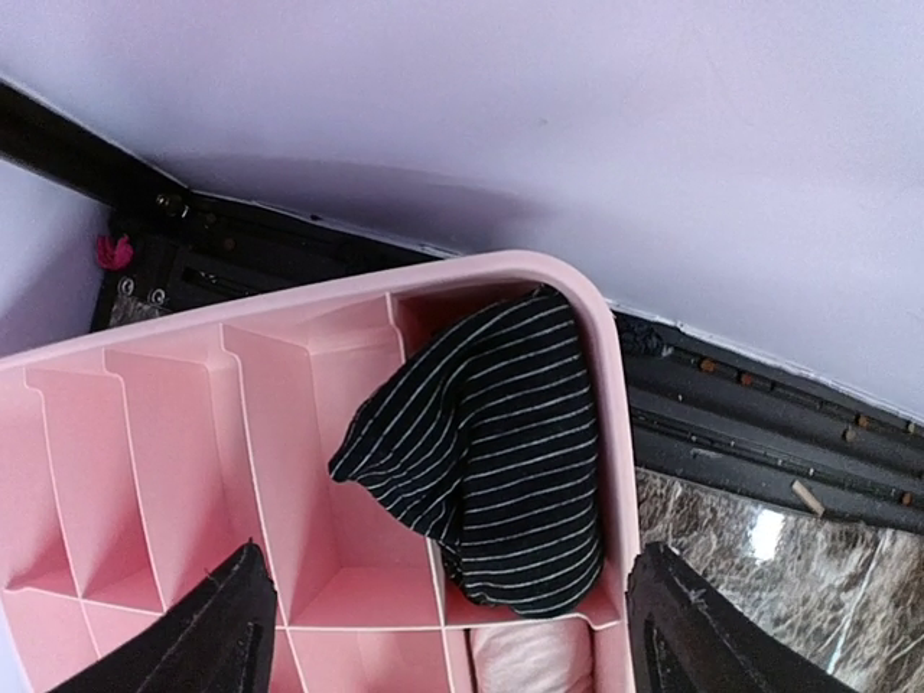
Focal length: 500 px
To get my fingers lined up with the striped cloth at (472,446), which way and how far do I move sideways (centimeters)? Tell me briefly. -> Estimate: 0.6 cm to the right.
how far till the fingertips are even with the striped cloth at (472,446)
(Unit: centimeters) Tell me briefly. -> 5.4 cm more.
